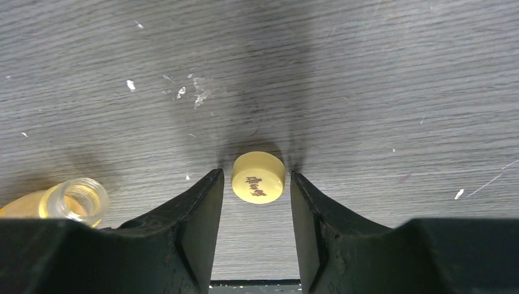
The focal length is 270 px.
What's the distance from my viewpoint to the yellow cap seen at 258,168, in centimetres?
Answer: about 13.4 centimetres
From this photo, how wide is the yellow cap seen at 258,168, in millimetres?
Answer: about 28 millimetres
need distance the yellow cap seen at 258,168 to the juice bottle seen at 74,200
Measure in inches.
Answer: about 4.0 inches
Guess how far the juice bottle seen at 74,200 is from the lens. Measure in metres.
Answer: about 0.141 metres
